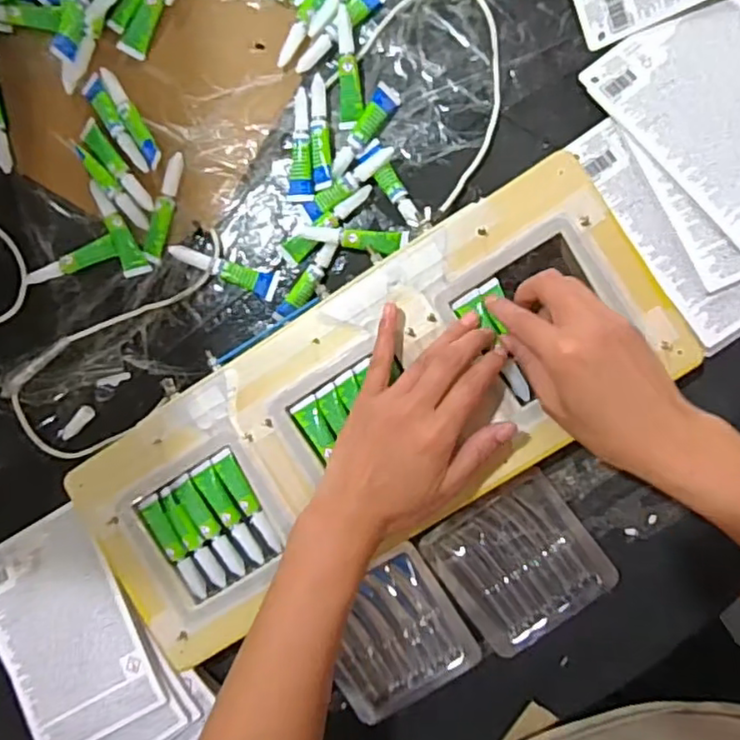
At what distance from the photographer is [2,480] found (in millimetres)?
517

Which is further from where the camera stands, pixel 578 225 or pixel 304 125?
pixel 304 125

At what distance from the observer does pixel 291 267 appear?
482 millimetres

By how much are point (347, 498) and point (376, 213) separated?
0.215m

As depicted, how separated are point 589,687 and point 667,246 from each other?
32.3 centimetres

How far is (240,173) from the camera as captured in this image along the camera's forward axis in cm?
48.1

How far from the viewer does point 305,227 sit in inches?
18.65

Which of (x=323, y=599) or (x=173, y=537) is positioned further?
(x=173, y=537)

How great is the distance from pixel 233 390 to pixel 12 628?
27.0cm

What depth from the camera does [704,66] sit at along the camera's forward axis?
43.2cm

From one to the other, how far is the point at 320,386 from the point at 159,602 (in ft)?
0.643

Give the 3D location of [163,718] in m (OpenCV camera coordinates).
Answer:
(-0.154, 0.260, 0.479)

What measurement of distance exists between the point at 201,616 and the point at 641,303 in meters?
0.375

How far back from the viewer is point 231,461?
18.05 inches

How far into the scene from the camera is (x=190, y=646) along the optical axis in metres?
0.464

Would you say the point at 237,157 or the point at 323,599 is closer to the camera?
the point at 323,599

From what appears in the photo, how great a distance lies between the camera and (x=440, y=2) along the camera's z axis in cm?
46.7

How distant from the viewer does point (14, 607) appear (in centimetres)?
50.8

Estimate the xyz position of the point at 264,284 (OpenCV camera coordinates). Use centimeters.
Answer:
(-8.0, -6.5, 48.4)

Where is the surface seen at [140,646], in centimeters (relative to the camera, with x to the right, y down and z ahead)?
(-17.1, 20.6, 47.7)

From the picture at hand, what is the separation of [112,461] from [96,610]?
0.124 m

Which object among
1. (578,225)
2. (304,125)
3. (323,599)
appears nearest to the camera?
(323,599)

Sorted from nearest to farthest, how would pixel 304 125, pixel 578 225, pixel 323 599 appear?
pixel 323 599 < pixel 578 225 < pixel 304 125
